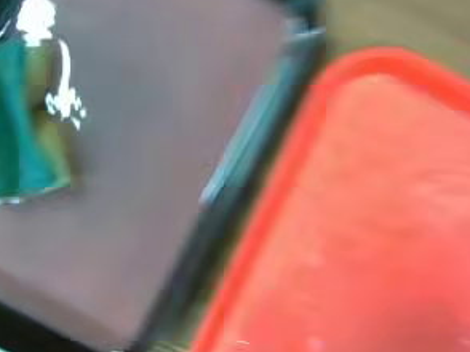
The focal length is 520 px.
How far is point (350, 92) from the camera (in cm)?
33.0
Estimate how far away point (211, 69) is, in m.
0.326
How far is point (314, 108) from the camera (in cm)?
32.9
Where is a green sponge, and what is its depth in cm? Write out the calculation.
Pixel: (2, 72)
Opposite edges: (0, 43), (30, 194)
Size in the image = √((30 - 0)² + (194 - 43)²) = 154 px
True size ≈ 8.8 cm
Distance from the camera = focal length × true size / size in the image = 520 × 8.8 / 154 = 29.7 cm
